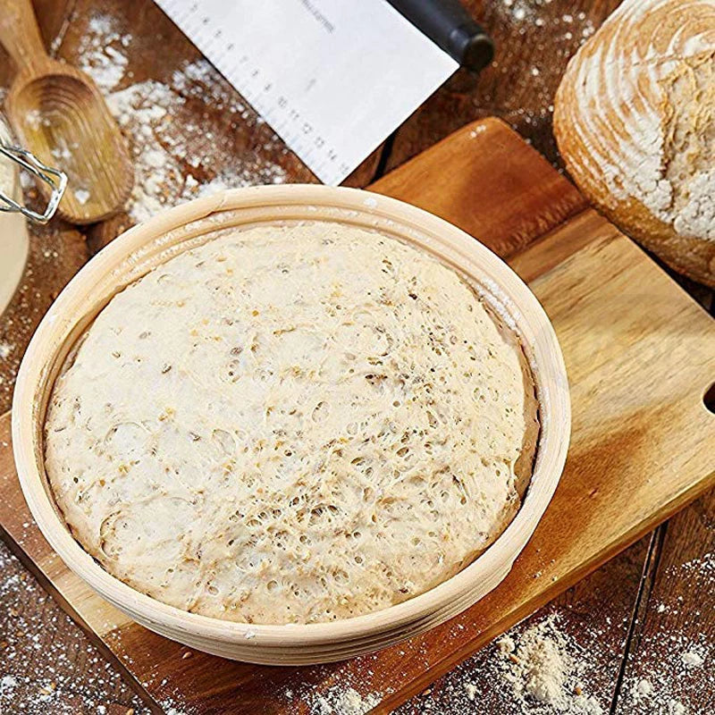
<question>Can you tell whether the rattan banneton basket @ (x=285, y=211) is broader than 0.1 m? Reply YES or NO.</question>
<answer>YES</answer>
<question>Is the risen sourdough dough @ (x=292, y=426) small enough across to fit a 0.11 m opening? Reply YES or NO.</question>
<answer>NO</answer>
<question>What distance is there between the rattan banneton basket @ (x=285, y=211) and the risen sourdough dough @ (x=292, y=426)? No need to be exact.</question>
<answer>Close to 0.14 m.</answer>
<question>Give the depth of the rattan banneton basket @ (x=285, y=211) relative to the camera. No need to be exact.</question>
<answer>It's about 0.86 m away.</answer>
